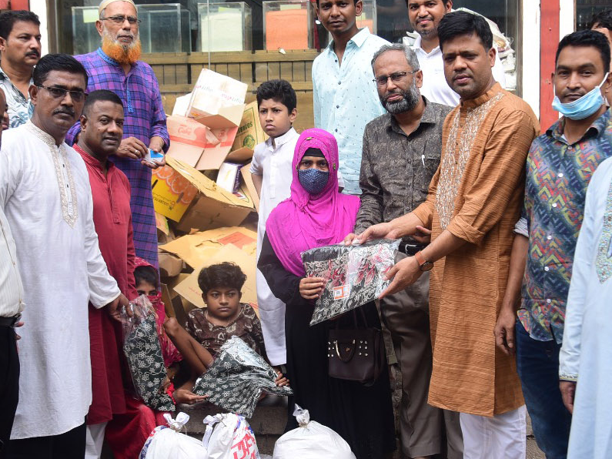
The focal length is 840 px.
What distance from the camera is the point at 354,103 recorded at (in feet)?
16.7

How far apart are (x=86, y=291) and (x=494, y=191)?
1837mm

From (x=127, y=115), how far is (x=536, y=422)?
319cm

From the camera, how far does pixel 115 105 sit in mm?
4242

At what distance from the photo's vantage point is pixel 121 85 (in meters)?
5.22

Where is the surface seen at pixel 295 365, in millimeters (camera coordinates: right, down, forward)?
(-53, 734, 4520)

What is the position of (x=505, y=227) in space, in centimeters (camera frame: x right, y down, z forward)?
(83, -1, 346)

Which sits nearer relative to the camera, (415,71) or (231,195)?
(415,71)

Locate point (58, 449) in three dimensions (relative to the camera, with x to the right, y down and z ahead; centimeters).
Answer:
(-109, 97, 376)

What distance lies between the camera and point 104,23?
17.2 feet

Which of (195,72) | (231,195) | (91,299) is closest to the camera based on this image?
(91,299)

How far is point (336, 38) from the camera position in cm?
529

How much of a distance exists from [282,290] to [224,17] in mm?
3778

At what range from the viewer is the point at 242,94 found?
656cm

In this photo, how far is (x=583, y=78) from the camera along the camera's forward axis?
3.18 metres

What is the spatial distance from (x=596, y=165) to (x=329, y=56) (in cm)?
254

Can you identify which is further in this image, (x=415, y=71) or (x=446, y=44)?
(x=415, y=71)

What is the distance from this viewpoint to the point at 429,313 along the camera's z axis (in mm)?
4198

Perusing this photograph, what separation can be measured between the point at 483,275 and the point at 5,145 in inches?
81.0

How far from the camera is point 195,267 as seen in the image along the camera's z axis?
562 cm

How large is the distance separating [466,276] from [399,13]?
4.31 m

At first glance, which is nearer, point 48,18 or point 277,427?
point 277,427

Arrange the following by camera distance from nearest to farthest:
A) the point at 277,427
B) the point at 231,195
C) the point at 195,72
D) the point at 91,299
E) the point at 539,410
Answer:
the point at 539,410 < the point at 91,299 < the point at 277,427 < the point at 231,195 < the point at 195,72
